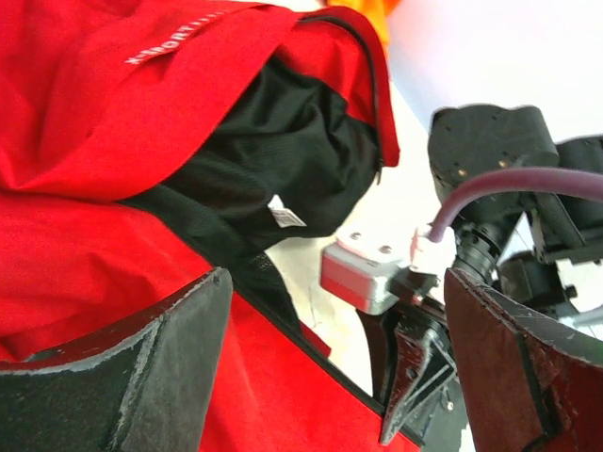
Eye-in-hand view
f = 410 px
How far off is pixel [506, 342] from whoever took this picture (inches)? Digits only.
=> 4
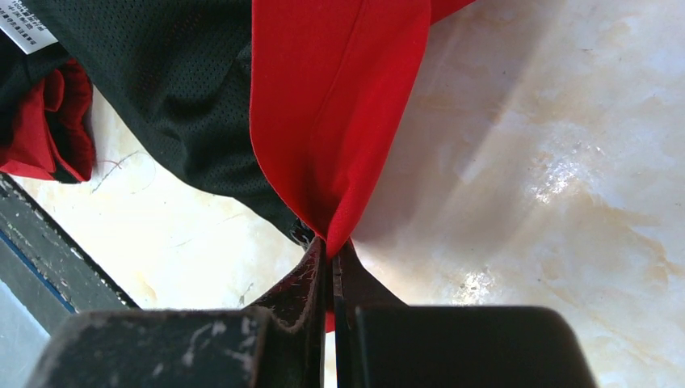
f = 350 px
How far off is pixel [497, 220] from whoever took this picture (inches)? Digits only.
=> 7
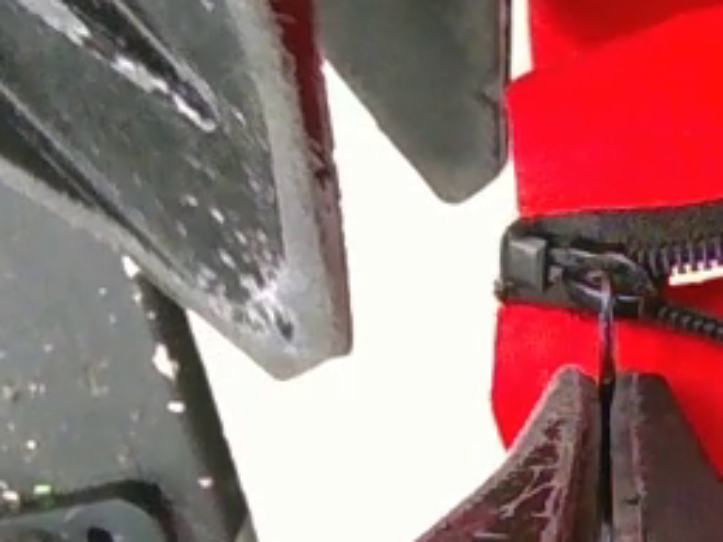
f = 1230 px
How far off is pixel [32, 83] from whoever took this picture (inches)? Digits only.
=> 6
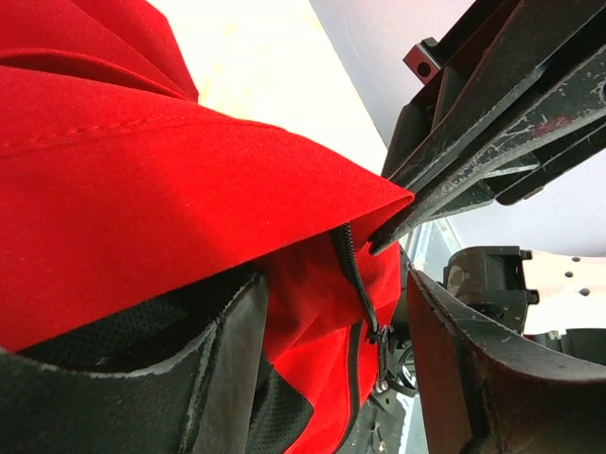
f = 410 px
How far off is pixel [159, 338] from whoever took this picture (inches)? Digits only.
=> 3
